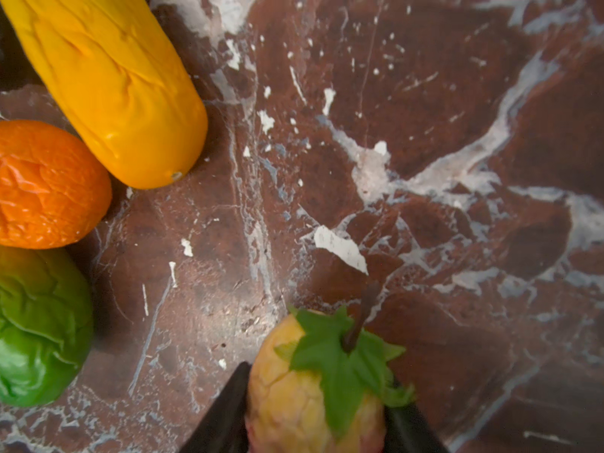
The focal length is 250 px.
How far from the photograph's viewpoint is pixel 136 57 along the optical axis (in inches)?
3.49

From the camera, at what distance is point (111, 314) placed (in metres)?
0.14

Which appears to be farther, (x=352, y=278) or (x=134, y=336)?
(x=134, y=336)

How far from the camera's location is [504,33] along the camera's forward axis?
93 mm

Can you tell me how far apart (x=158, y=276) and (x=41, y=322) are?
0.04 m

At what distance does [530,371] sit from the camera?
96mm

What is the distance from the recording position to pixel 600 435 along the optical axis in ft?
0.30

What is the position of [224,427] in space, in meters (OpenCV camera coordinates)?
(-0.019, 0.048, 0.065)

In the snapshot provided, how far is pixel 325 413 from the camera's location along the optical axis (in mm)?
64

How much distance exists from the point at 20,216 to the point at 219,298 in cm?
8.1

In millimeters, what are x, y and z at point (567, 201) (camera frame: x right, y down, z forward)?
(98, -9, 91)

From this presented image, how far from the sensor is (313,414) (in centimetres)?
6.4

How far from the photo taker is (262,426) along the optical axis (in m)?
0.07

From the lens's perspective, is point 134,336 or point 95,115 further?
point 134,336

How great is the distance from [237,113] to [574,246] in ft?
0.47

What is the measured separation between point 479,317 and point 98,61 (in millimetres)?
160

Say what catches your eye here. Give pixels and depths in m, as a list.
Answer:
- apple [289, 404]: 0.065 m
